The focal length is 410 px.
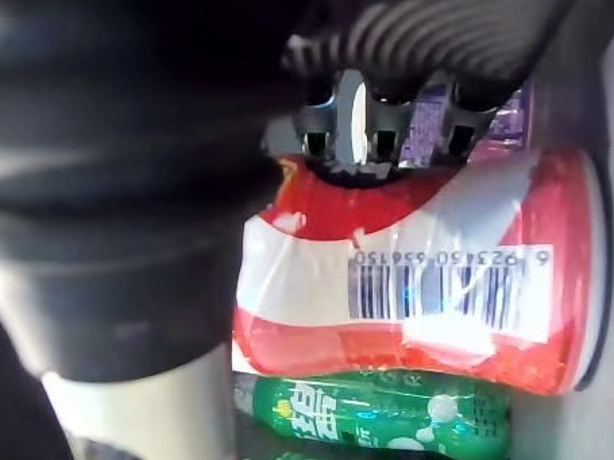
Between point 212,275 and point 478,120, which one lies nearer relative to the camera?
point 212,275

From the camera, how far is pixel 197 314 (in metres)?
0.073

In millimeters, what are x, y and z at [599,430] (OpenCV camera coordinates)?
(75, 52, 97)

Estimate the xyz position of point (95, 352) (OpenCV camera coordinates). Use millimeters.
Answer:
(-37, 22, 72)

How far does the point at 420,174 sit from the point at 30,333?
0.092 metres

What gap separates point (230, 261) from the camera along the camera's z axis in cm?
7.3

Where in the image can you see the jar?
(445, 296)

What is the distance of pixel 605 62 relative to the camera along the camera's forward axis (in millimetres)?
103

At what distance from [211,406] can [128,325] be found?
0.024 meters

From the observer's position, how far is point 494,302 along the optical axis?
9.7 centimetres

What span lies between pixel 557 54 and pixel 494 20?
0.301ft

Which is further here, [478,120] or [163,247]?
[478,120]

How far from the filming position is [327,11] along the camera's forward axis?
2.81 inches

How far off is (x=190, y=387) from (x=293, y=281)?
0.138 ft

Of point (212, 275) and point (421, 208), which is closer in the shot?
point (212, 275)

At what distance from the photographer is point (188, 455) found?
7.6 cm

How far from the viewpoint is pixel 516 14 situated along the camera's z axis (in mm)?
77

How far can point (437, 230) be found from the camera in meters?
0.100
